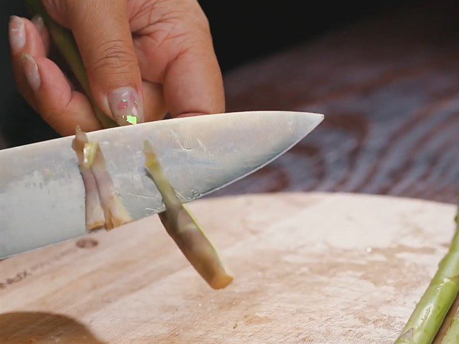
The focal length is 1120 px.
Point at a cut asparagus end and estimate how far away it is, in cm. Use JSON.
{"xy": [186, 227], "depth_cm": 51.1}
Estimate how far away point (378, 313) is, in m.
0.546
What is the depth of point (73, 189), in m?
0.499
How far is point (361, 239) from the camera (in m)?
0.618
